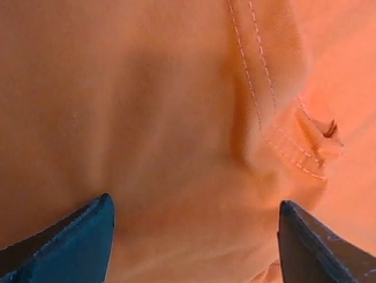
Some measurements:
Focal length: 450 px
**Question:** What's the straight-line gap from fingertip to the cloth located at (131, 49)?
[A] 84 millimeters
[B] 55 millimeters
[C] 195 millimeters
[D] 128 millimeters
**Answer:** [B]

